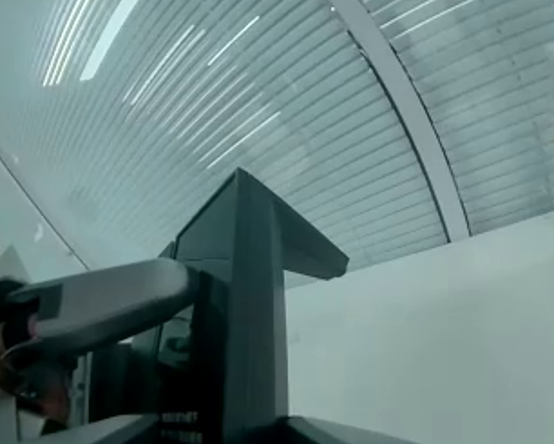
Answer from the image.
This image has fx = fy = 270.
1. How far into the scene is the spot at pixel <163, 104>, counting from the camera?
52.8 cm
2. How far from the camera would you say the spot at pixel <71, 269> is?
94.7 cm
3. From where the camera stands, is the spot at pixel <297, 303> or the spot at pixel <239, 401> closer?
the spot at pixel <239, 401>
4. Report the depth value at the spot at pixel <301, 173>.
51.9 cm
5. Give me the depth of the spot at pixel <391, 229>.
50.6 cm
